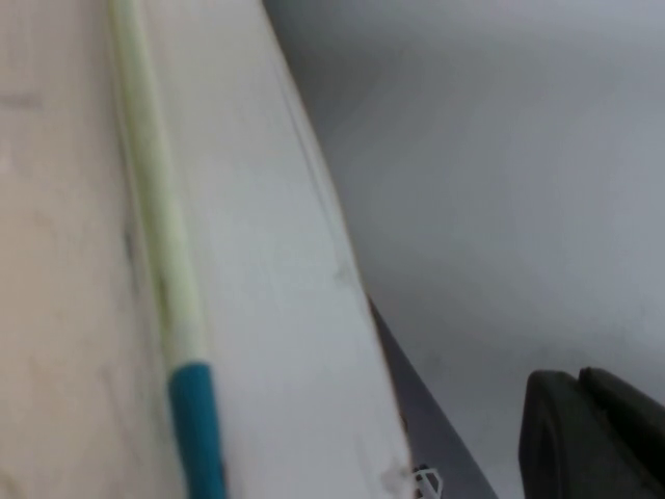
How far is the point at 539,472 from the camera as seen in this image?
0.105 m

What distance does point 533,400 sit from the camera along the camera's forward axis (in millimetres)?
111

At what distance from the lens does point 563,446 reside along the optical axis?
89 millimetres

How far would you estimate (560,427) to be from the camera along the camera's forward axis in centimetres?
9.3

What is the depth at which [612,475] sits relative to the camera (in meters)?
0.080

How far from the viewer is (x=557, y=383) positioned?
107 mm

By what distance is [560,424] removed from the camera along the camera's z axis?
9.4cm

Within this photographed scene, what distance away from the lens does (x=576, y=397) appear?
10.1 centimetres

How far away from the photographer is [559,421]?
0.310ft
